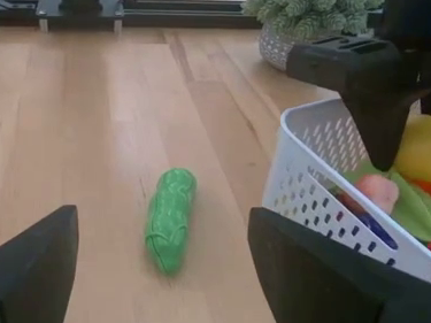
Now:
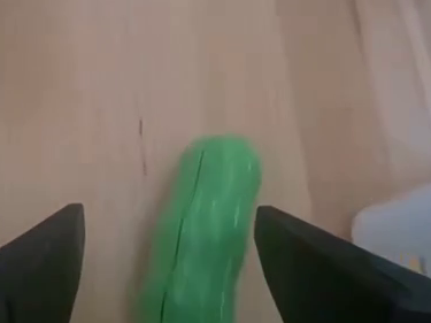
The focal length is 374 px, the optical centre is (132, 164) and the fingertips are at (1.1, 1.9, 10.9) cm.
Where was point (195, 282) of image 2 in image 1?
[165, 217]
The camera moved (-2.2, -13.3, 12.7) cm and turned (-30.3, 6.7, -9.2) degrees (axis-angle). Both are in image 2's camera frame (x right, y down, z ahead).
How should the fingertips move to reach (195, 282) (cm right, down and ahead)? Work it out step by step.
Same point in image 1: (165, 217)
Lens distortion: small
Without the rotation = (165, 217) rotated by (30.3, -6.7, 9.2) degrees = (129, 13)
Disparity in y = 13 - 282 = -269 px
Pixels from centre = 13 - 164 = -151 px
Depth = (focal length × move down - pixels from centre × move ahead) / disparity = (374 × (-13.3) - (-151) × 12.7) / (-269) = (-4974.2 - (-1917.7)) / (-269) = -3056.5 / (-269) = 11.4 cm
Right of the camera = (x - centre x) × depth / focal length = (195 - 132) × 11.4 / 374 = 1.9 cm
Down from the camera = (y - centre y) × depth / focal length = (282 - 164) × 11.4 / 374 = 3.6 cm
Offset = (right, down, depth) - fingertips = (1.9, 3.6, 11.4) - (1.1, 1.9, 10.9) = (0.8, 1.7, 0.5) cm
Is that point where the fingertips would close? maybe
